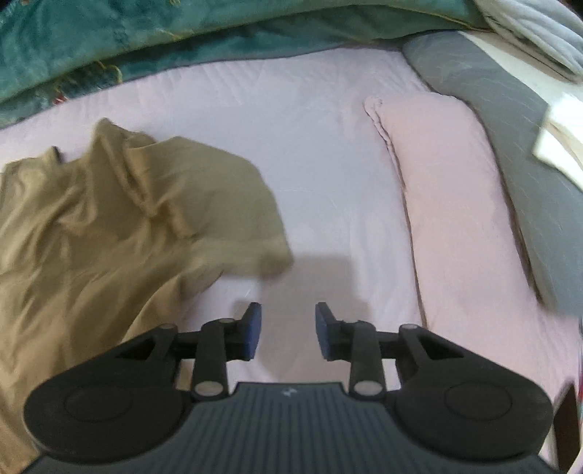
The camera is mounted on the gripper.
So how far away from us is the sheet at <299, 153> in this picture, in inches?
Approx. 12.1in.
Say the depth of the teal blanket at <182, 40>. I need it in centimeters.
Approx. 31.9cm.
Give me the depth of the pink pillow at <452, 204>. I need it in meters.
Approx. 0.255m.
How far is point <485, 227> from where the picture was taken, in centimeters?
Approx. 23.1cm.
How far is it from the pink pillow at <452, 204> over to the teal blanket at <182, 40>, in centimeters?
Approx. 45.5cm.
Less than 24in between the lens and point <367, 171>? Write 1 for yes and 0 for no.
1
